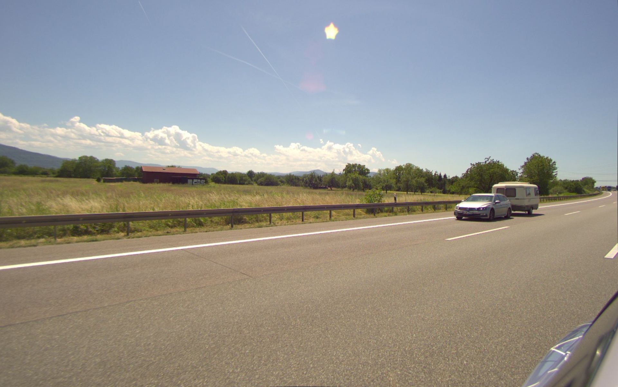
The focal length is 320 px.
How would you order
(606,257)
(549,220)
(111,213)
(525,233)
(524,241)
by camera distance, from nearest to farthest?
(606,257) → (524,241) → (111,213) → (525,233) → (549,220)

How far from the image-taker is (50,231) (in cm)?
1106

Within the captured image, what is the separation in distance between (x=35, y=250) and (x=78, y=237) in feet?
8.54

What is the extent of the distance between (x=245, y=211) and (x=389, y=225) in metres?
6.23

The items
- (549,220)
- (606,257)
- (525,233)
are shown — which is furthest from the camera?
(549,220)

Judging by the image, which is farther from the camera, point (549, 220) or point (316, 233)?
point (549, 220)

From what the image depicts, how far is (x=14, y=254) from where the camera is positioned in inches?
294

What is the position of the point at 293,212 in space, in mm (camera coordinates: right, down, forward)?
(-637, 1214, 18303)

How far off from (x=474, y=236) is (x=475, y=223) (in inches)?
184

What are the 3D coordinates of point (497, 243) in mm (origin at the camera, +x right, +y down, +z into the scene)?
(5522, 1462, 9141)

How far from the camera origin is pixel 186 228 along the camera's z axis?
1265 centimetres

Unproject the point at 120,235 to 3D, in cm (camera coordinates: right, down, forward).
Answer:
(-586, 139, 1017)

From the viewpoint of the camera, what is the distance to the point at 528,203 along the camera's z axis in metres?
20.4

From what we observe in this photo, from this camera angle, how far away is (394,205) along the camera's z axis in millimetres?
21387

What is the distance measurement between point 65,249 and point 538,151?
7774cm

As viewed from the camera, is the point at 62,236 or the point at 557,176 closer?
the point at 62,236

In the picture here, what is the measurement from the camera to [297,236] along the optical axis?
34.4 feet

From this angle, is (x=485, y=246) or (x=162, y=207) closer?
(x=485, y=246)

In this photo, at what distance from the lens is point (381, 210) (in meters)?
23.2

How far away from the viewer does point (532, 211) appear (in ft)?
70.6

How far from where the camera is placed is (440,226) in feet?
43.5

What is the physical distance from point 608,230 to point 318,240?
435 inches

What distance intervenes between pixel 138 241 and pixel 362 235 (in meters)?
7.01
